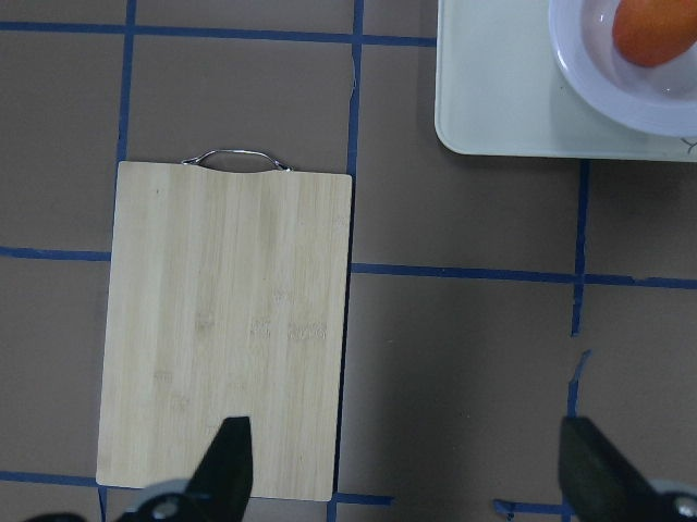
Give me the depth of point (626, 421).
approximately 51.0 centimeters
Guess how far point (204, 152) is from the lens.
approximately 52.9 centimeters
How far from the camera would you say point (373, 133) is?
approximately 52.6 centimeters
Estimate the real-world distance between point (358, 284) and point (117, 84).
approximately 33.1 centimeters
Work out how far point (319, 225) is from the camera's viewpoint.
approximately 52.1 centimeters
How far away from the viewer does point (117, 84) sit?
approximately 53.2 centimeters
